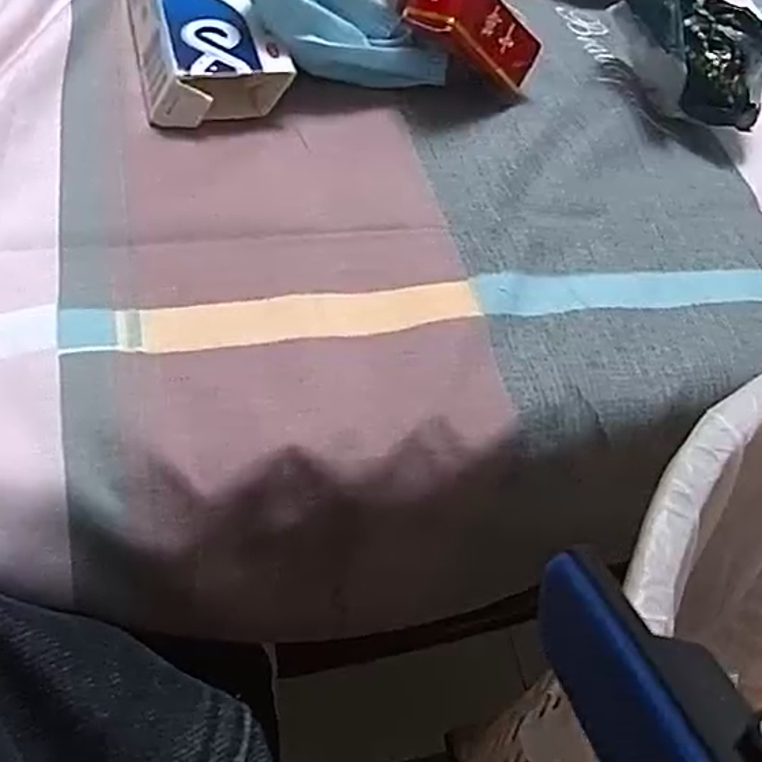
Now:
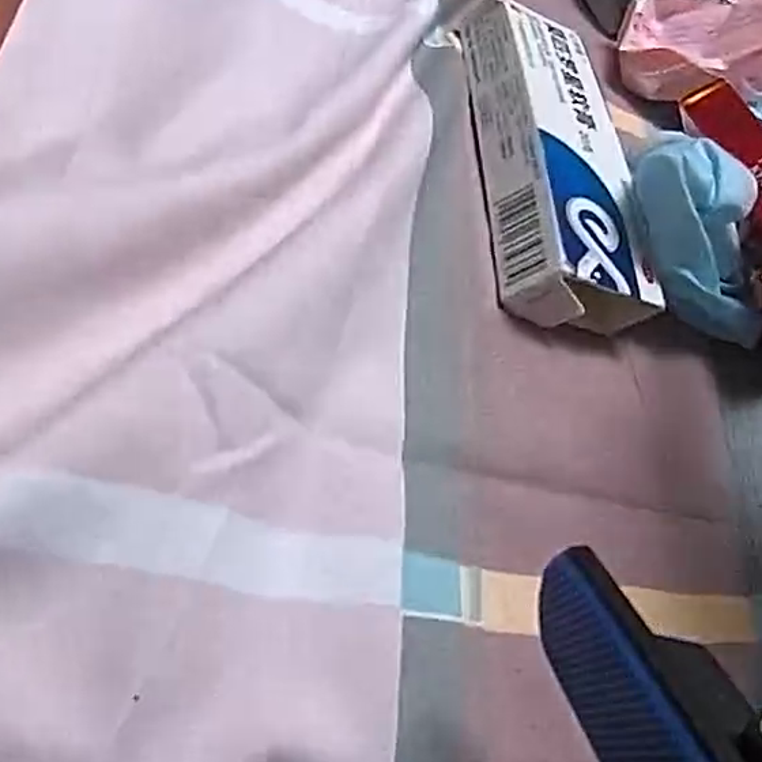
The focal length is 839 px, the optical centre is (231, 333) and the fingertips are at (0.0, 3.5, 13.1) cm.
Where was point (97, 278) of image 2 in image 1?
out of view
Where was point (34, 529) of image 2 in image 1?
out of view
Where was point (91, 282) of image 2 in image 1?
out of view
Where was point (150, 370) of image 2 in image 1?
out of view
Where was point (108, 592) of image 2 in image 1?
out of view
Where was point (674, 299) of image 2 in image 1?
[311, 63]
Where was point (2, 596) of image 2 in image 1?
out of view
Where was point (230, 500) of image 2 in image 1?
out of view
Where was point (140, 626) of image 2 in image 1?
out of view
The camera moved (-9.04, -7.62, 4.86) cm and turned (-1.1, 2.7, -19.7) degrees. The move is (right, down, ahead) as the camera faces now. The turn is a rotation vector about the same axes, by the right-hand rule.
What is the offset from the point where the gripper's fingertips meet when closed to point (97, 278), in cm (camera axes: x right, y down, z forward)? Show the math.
In image 1: out of view, so can't triangulate
Estimated depth ≈ 17.8 cm
Right of the camera = (x − centre x) × depth / focal length = (97 − 231) × 17.8 / 839 = -2.8 cm
Down from the camera = (y − centre y) × depth / focal length = (278 − 333) × 17.8 / 839 = -1.2 cm
Offset = (right, down, depth) − fingertips = (-2.8, -1.2, 17.8) − (0.0, 3.5, 13.1) = (-2.8, -4.7, 4.7) cm
Would closing now pinch that exact spot? no
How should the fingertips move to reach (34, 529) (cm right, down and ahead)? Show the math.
In image 1: out of view, so can't triangulate
Estimated depth ≈ 14.4 cm
Right of the camera ≈ -3.5 cm
Down from the camera ≈ 3.5 cm
Offset = (right, down, depth) − fingertips = (-3.5, 3.5, 14.4) − (0.0, 3.5, 13.1) = (-3.5, 0.0, 1.3) cm
Would closing now pinch that exact spot? maybe
